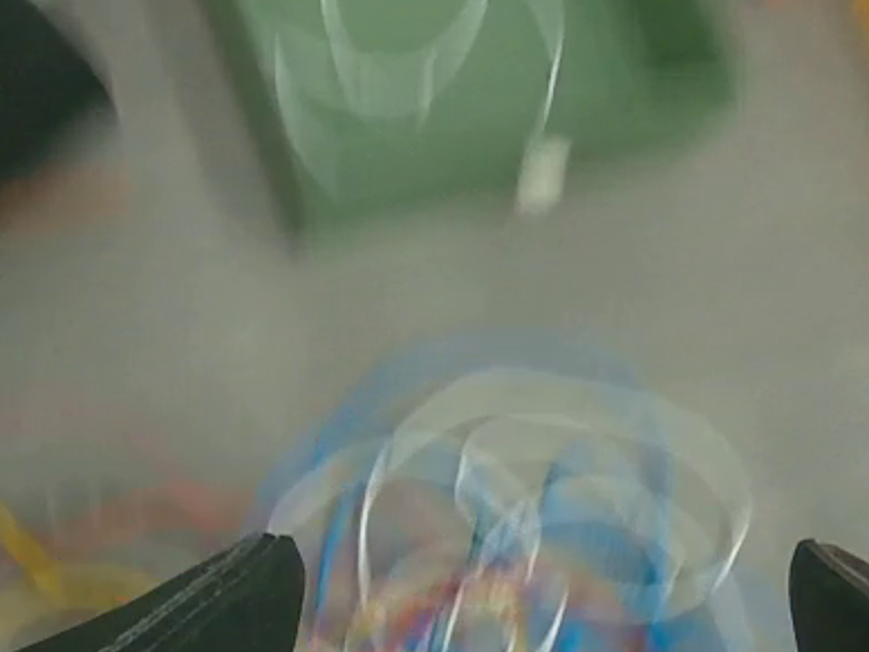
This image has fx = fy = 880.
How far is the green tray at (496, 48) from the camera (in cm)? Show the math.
Actual size ≈ 19.4 cm
Opposite edges: (234, 71), (731, 71)
Apparent size = 731 − 234 = 497 px
Distance = focal length × actual size / apparent size = 880 × 19.4 / 497 = 34.4 cm
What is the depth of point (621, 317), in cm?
38.3
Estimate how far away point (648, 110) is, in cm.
32.1
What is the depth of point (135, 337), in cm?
30.7
